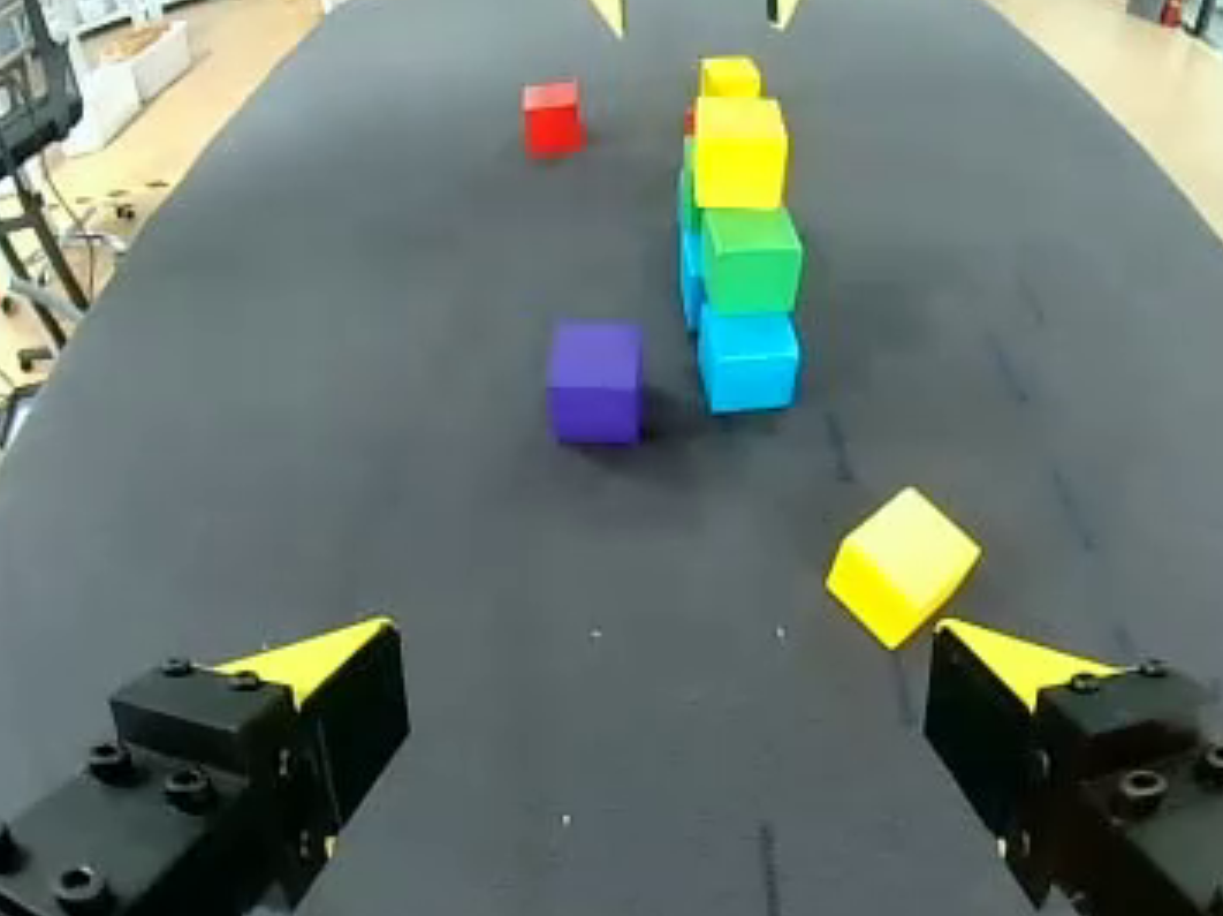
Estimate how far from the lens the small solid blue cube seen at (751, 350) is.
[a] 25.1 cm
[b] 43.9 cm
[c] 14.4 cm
a
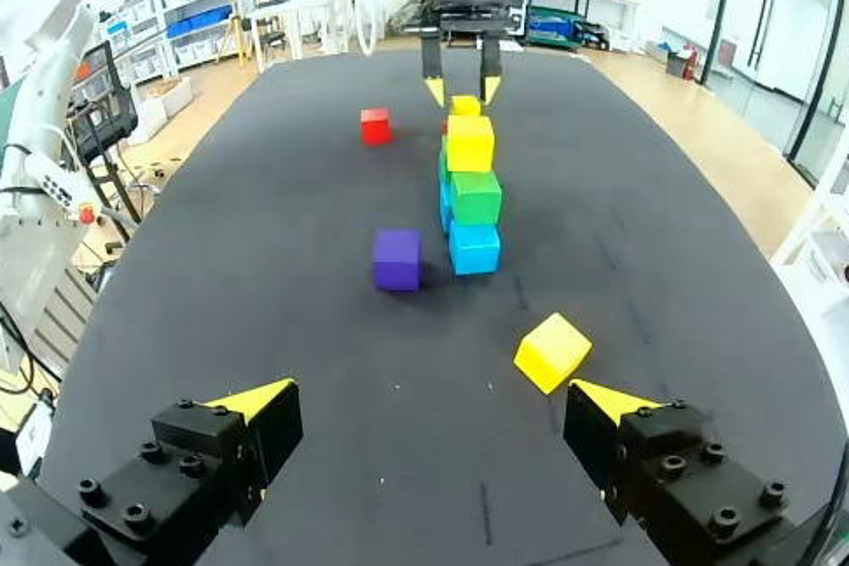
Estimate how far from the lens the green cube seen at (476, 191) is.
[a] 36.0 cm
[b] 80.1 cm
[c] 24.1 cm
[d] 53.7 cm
c
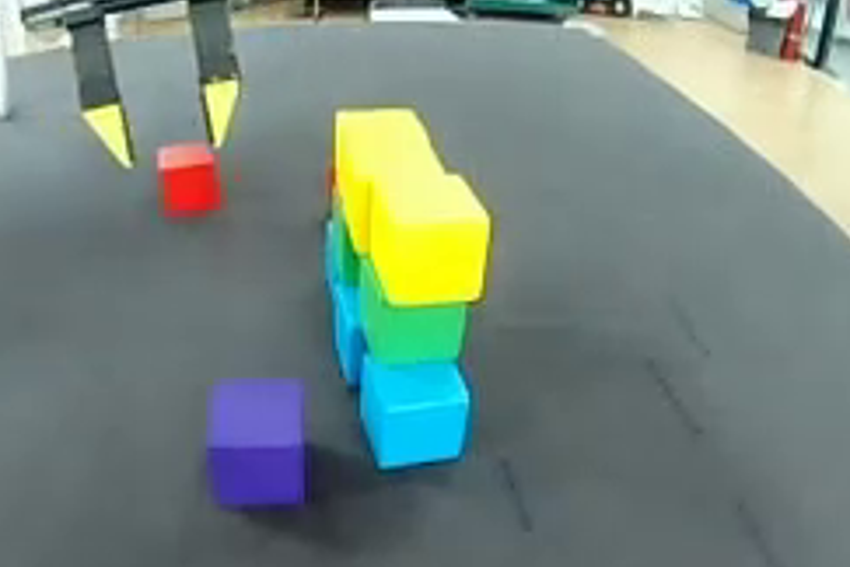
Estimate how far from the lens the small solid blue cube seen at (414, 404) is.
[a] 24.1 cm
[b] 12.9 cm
a
